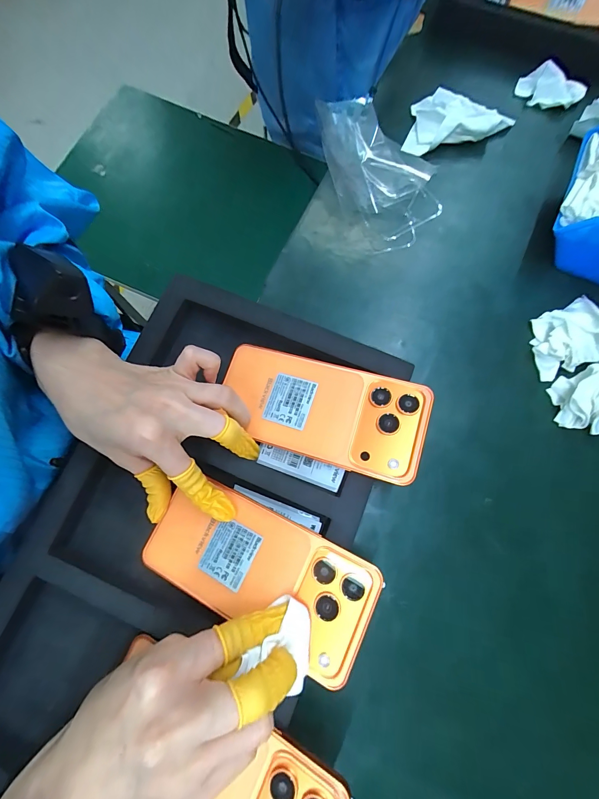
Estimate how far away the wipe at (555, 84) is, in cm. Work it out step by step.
Endpoints: (514, 94), (587, 89)
True size ≈ 7.9 cm
Size in the image = √((587 − 514)² + (94 − 89)²) = 73 px
Focal length ≈ 330 px
Depth = focal length × true size ÷ size in the image = 330 × 7.9 ÷ 73 = 35.7 cm
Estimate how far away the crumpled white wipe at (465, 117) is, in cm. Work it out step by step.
Endpoints: (401, 149), (514, 121)
True size ≈ 12.6 cm
Size in the image = √((514 − 401)² + (149 − 121)²) = 116 px
Depth = focal length × true size ÷ size in the image = 330 × 12.6 ÷ 116 = 35.8 cm
